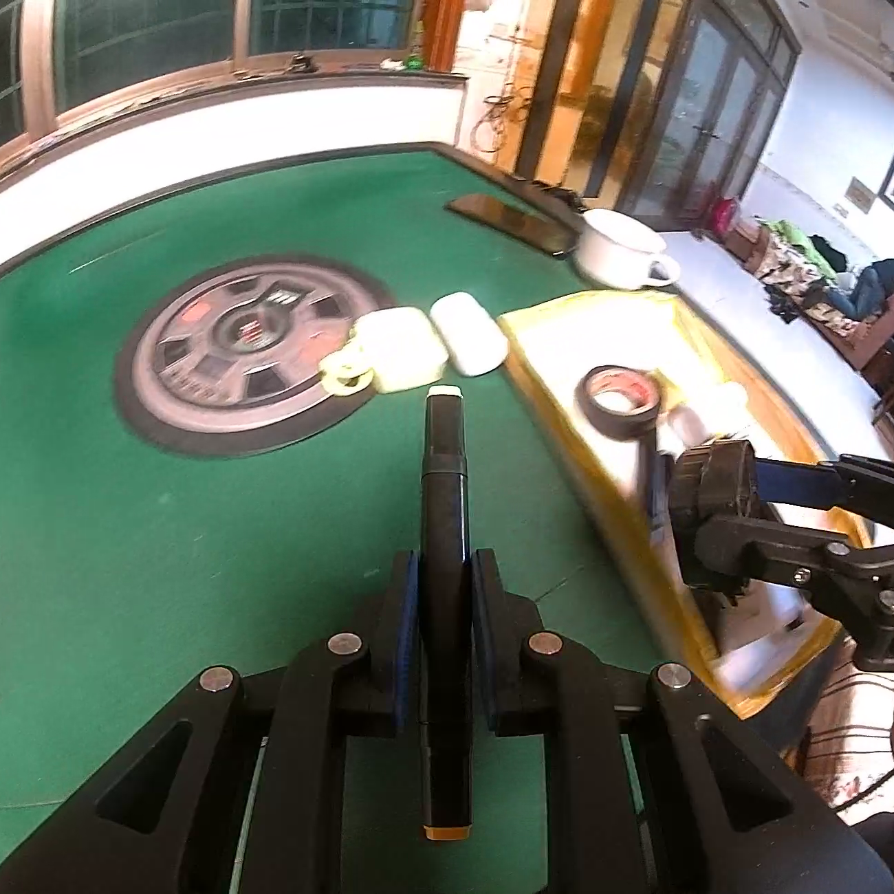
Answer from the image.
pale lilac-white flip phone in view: no
